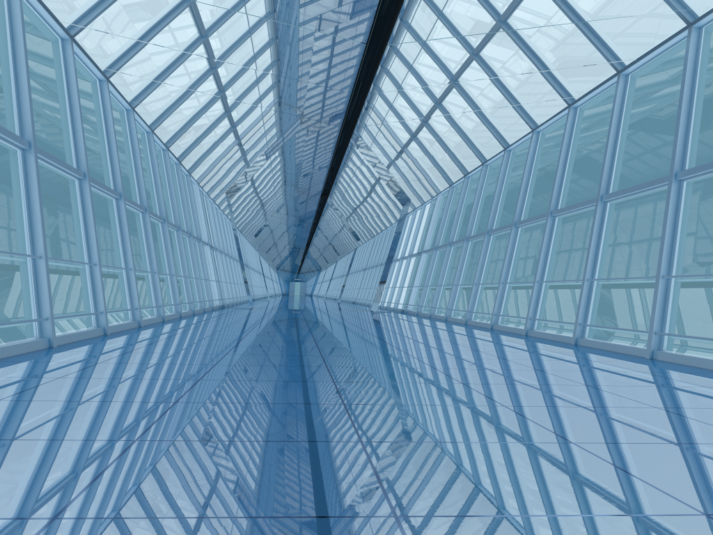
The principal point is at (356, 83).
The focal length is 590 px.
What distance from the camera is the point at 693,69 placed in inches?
330

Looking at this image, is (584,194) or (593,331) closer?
(593,331)

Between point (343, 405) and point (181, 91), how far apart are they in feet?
27.8

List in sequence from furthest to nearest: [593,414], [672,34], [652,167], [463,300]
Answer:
[652,167], [463,300], [672,34], [593,414]

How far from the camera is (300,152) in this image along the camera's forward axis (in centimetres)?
1374

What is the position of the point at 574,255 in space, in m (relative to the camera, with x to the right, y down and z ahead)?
(11.52, 9.08, 31.22)

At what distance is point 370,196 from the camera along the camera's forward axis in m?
20.9

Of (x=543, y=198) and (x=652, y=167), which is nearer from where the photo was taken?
(x=543, y=198)

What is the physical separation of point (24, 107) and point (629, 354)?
8.19 m

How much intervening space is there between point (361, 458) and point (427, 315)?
17525mm

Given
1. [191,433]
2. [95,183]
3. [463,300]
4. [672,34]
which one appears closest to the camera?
[191,433]

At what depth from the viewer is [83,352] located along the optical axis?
19.9 ft

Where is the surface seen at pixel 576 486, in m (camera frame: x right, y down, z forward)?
(0.80, 1.47, 2.15)

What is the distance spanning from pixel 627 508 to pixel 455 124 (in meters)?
10.3

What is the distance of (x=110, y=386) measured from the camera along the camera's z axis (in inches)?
158

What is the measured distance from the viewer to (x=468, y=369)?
550 cm

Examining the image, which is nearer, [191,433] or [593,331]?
[191,433]

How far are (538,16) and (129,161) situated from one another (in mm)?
24509

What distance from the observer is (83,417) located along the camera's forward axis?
3048mm

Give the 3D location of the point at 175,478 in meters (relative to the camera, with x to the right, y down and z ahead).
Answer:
(-0.65, 1.42, 2.12)

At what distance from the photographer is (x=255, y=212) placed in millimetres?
27802

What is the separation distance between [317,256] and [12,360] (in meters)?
50.6

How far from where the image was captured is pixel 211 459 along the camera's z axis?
7.76 feet
